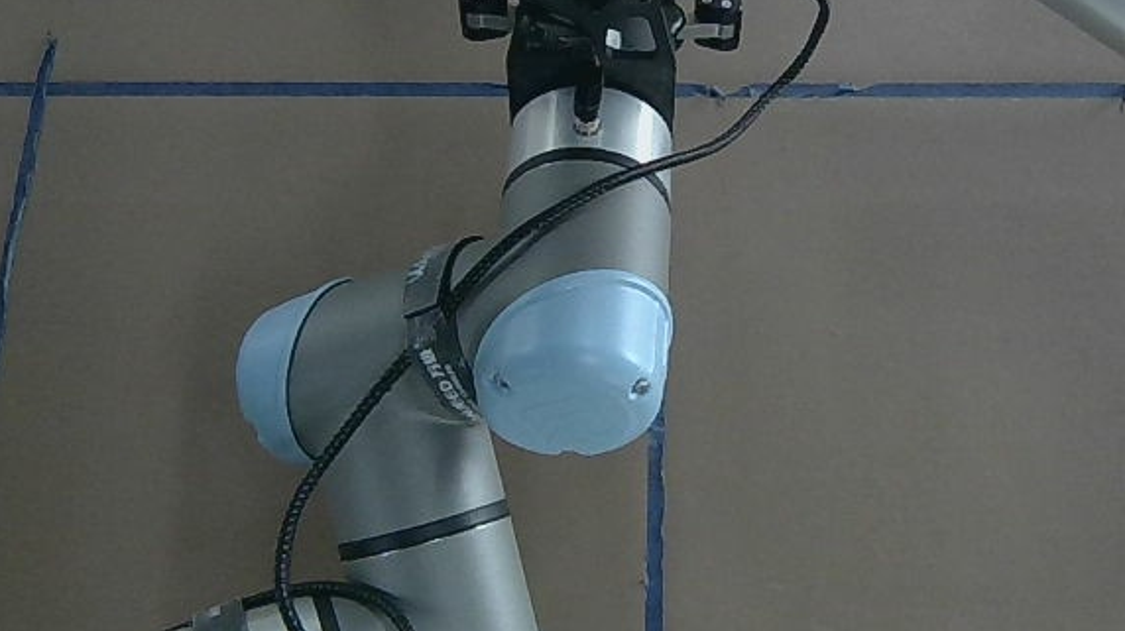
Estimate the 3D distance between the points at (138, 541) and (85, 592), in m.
0.039
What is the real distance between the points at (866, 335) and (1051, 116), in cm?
19.4
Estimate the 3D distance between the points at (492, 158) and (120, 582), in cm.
33.3
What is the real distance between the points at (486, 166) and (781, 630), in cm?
34.0
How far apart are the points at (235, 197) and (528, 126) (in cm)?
33.9
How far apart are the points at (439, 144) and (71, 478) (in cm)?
29.6
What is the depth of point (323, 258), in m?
0.855
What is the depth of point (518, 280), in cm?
54.8
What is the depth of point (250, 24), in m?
0.912
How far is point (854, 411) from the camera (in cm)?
82.3
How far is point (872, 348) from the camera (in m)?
0.838
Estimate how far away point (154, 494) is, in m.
0.801
